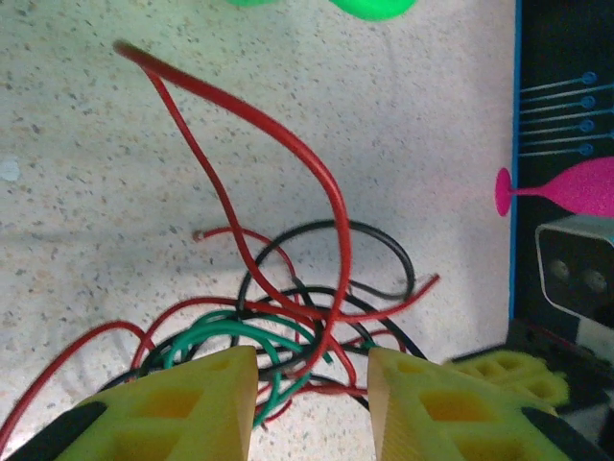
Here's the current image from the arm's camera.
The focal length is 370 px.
Q: Tell me the distance from the viewpoint to the spot at pixel (517, 336). I need it in cm.
A: Roughly 20.1 centimetres
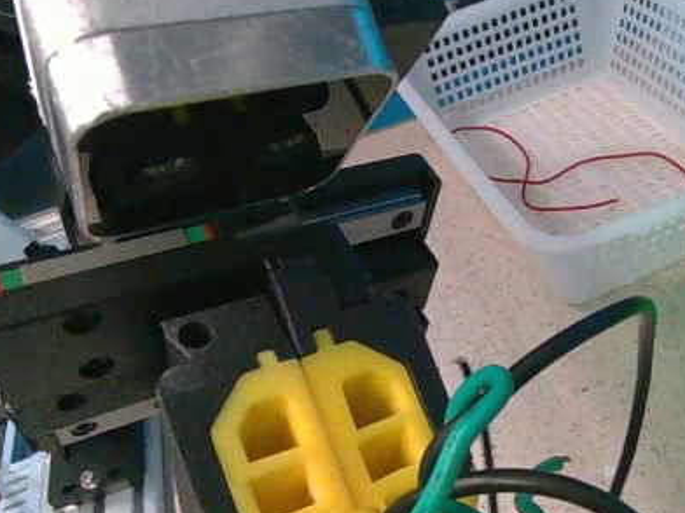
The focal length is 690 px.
Q: Tell me the distance from the viewpoint to the spot at pixel (182, 35). I need it in cm.
A: Roughly 8.2 centimetres
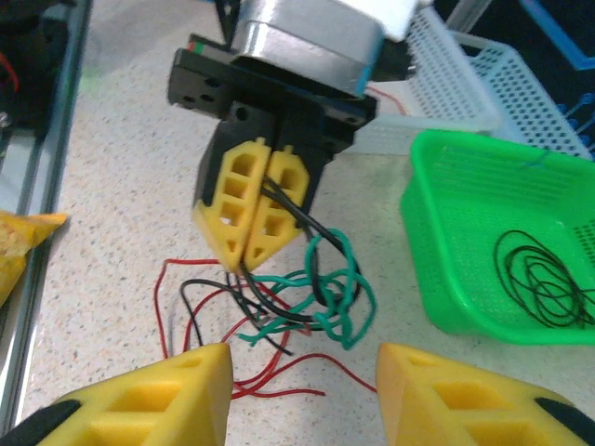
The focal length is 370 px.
Q: Tell me the distance from the viewpoint to the spot at pixel (458, 373). I need it in cm.
A: Roughly 7.2 centimetres
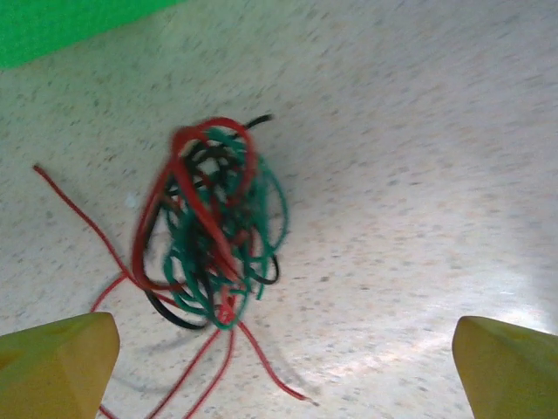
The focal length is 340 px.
Q: Tell me the distance from the viewpoint to the spot at pixel (310, 377). I need it in cm.
A: Roughly 21.2 centimetres
